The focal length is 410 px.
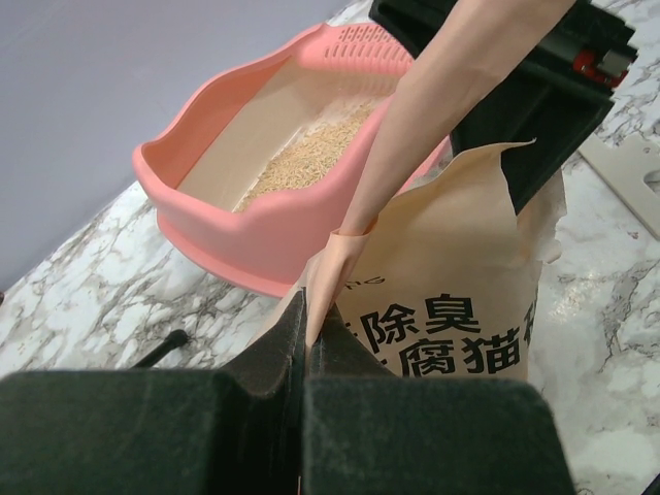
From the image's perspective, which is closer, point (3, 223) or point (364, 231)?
point (364, 231)

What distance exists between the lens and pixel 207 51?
635 mm

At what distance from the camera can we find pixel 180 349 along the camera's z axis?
1.488 ft

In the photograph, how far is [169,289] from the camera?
509mm

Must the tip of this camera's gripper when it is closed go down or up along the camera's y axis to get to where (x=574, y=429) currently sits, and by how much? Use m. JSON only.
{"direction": "down", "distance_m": 0.109}

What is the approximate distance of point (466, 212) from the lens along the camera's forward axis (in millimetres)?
125

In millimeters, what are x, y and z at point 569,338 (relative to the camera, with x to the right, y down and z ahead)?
(190, 69, 320)

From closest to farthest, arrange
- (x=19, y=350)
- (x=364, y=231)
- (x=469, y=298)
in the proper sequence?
(x=364, y=231), (x=469, y=298), (x=19, y=350)

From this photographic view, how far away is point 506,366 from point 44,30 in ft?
2.12

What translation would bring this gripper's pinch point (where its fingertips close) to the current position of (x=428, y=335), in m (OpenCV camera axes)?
(0.043, 0.013, 0.004)

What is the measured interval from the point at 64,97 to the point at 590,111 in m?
0.64

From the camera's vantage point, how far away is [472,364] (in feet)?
0.53

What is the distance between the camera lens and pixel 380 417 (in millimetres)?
32

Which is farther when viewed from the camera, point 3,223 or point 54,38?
point 3,223

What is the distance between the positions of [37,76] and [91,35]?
89 millimetres

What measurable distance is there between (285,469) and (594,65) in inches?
6.82

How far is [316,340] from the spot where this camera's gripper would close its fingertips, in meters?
0.05

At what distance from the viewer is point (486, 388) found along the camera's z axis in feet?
0.11

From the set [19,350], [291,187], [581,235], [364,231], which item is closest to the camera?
[364,231]

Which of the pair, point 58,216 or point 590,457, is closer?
point 590,457

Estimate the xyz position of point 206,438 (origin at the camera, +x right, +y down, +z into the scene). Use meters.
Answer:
(-0.011, 0.016, 0.035)

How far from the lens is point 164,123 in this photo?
65.5 cm

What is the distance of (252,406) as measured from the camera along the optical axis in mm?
44

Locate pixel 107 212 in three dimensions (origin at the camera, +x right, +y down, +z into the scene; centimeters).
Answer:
(-36.5, -6.4, 65.0)

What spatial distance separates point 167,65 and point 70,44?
0.413 feet

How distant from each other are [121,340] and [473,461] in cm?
54.4

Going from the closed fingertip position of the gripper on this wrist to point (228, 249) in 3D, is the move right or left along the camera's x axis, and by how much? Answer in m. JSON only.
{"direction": "left", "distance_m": 0.081}
